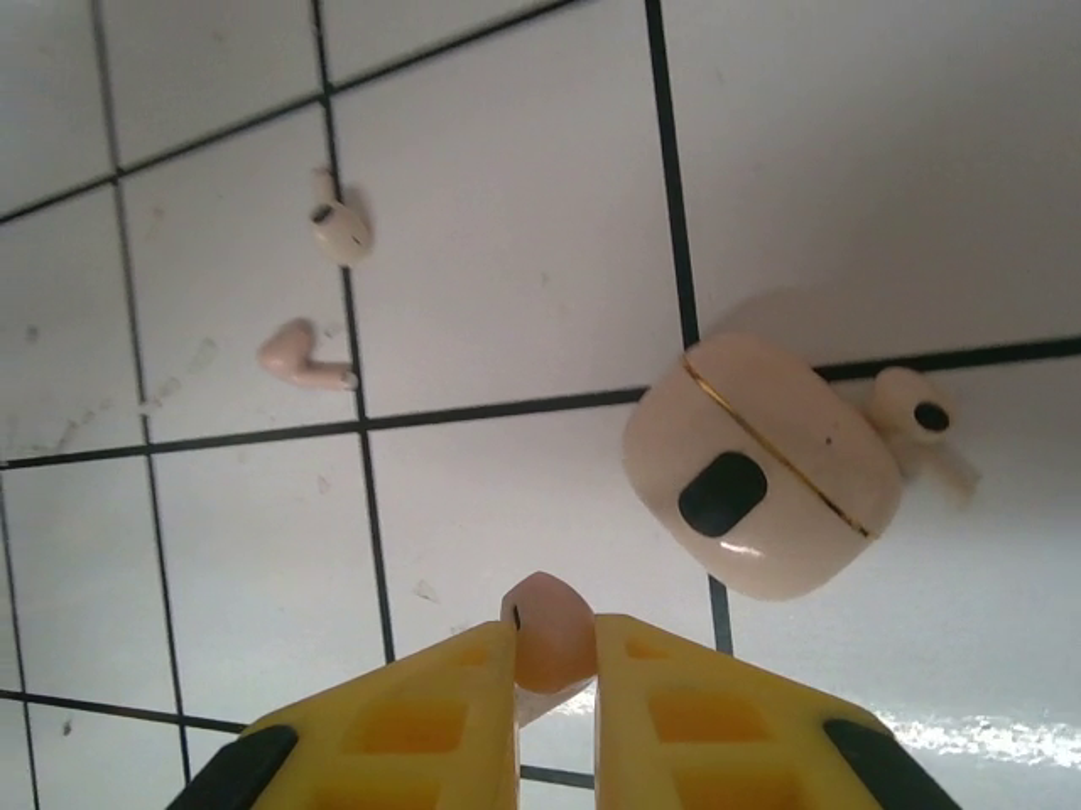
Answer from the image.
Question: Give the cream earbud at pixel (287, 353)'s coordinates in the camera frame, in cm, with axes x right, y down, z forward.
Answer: (-7.7, -1.8, 20.4)

